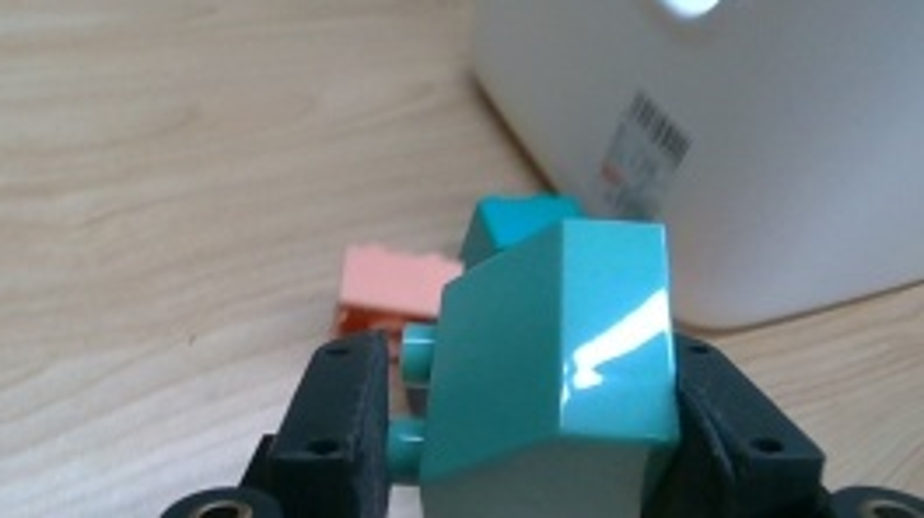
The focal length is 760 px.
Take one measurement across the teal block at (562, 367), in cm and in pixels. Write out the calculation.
Real size: about 3.7 cm
Edges: (401, 353), (677, 378)
Size in the image = sqrt((677 - 401)^2 + (378 - 353)^2) = 277 px
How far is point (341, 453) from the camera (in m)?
0.075
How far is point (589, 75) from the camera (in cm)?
22.7
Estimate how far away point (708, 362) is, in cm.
9.3
